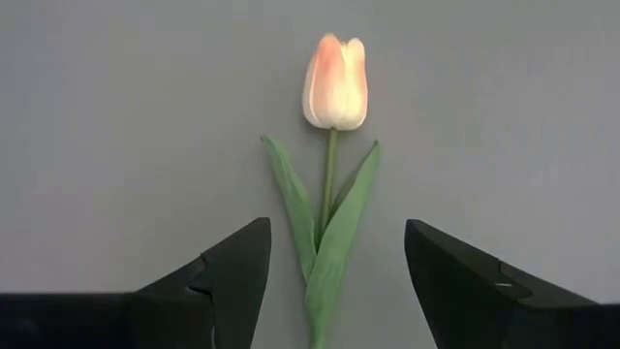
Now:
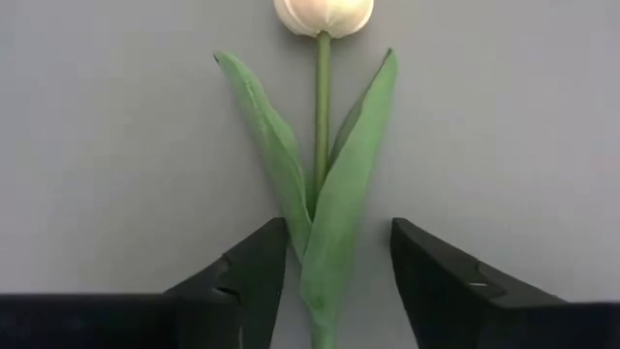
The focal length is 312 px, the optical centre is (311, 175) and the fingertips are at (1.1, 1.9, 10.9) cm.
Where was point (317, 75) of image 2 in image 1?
[327, 153]
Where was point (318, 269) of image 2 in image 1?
[319, 287]
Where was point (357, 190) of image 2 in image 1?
[350, 232]
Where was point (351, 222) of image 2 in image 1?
[344, 253]
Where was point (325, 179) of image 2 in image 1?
[327, 225]
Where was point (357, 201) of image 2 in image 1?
[349, 239]
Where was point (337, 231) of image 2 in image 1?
[334, 260]
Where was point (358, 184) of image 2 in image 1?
[350, 229]
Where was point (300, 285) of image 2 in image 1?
[305, 298]
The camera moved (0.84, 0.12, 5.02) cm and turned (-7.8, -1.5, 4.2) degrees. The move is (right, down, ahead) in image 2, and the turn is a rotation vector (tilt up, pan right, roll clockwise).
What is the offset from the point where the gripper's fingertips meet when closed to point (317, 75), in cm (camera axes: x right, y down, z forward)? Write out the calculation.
Match in image 1: (327, 153)
Lens distortion: small
Without the rotation = (327, 153) rotated by (7.8, 1.5, -4.2) degrees = (332, 108)
Disparity in y = 108 - 75 = 33 px
Pixels from centre = 108 - 175 = -67 px
Depth = (focal length * move down - pixels from centre * move ahead) / disparity = (312 * 0.12 - (-67) * 5.02) / 33 = (37.44 - (-336.34)) / 33 = 373.78 / 33 = 11.3 cm
Right of the camera = (x - centre x) * depth / focal length = (317 - 311) * 11.3 / 312 = 0.2 cm
Down from the camera = (y - centre y) * depth / focal length = (75 - 175) * 11.3 / 312 = -3.6 cm
From the fingertips = (right, down, depth) - fingertips = (0.2, -3.6, 11.3) - (1.1, 1.9, 10.9) = (-0.9, -5.5, 0.4) cm
Between the fingers? no
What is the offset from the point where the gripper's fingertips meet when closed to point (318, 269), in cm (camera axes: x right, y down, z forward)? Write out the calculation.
Match in image 1: (319, 287)
Lens distortion: small
Without the rotation = (319, 287) rotated by (7.8, 1.5, -4.2) degrees = (333, 240)
Disparity in y = 240 - 269 = -29 px
Pixels from centre = 240 - 175 = 65 px
Depth = (focal length * move down - pixels from centre * move ahead) / disparity = (312 * 0.12 - 65 * 5.02) / (-29) = (37.44 - 326.3) / (-29) = -288.86 / (-29) = 10.0 cm
Right of the camera = (x - centre x) * depth / focal length = (318 - 311) * 10.0 / 312 = 0.2 cm
Down from the camera = (y - centre y) * depth / focal length = (269 - 175) * 10.0 / 312 = 3.0 cm
From the fingertips = (right, down, depth) - fingertips = (0.2, 3.0, 10.0) - (1.1, 1.9, 10.9) = (-0.9, 1.1, -0.9) cm
Between the fingers? yes
